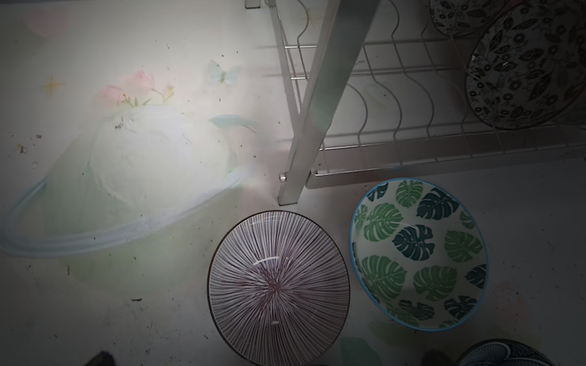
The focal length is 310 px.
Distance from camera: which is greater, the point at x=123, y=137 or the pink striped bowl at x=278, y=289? The point at x=123, y=137
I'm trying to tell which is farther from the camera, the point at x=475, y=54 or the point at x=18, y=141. The point at x=475, y=54
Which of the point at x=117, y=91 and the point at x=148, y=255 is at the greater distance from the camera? The point at x=117, y=91
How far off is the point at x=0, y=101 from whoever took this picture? Around 32.7 centimetres
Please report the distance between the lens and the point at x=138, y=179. Around 31.8 centimetres
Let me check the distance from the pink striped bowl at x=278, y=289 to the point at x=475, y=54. Around 33.0 centimetres
